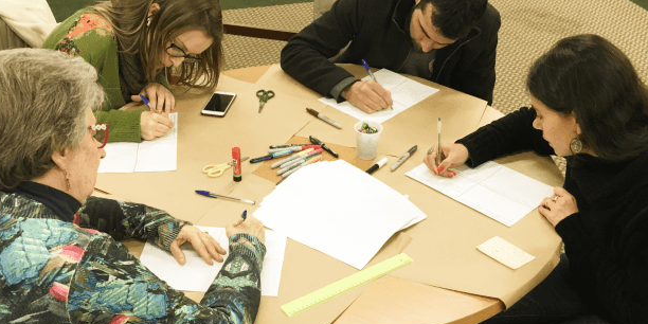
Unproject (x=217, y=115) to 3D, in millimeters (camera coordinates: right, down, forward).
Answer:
(-322, -139, 1721)

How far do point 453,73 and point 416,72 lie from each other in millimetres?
139

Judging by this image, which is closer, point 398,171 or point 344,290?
point 344,290

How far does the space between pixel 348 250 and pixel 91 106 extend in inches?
24.2

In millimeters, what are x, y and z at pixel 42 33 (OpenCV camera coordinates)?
(-903, -413, 1810)

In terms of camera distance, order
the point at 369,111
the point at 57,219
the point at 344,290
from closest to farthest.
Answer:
the point at 57,219 → the point at 344,290 → the point at 369,111

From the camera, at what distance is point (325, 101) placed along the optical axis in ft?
6.01

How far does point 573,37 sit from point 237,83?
1038mm

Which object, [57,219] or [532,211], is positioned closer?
[57,219]

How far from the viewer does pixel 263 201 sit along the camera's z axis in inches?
55.1

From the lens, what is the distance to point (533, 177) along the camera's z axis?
61.6 inches

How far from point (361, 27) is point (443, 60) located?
0.32 m

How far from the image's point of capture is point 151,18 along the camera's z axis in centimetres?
172

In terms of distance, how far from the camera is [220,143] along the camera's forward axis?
1603 millimetres

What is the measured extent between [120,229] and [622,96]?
113cm

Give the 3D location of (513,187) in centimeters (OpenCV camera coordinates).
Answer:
(50, 7, 151)

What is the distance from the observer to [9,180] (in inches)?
37.6

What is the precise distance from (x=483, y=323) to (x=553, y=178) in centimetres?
43

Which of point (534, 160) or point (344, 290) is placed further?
point (534, 160)

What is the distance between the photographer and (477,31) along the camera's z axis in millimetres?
1956

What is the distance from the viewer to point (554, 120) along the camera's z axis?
1.34 metres

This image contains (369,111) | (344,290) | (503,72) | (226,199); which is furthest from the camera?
(503,72)

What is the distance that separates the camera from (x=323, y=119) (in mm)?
1728
